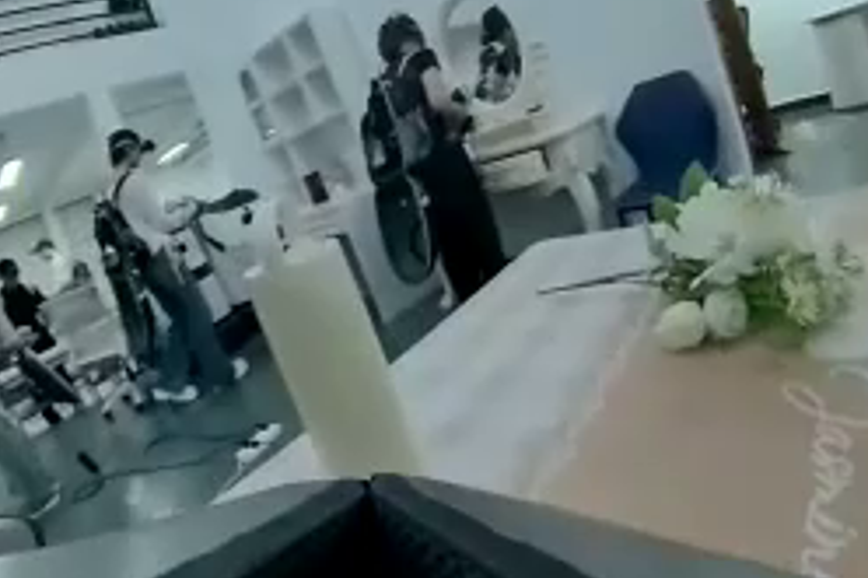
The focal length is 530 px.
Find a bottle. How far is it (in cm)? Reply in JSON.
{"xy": [337, 352], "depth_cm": 28.7}
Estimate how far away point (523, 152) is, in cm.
221.1
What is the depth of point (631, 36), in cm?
214.0
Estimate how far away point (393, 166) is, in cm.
221.7
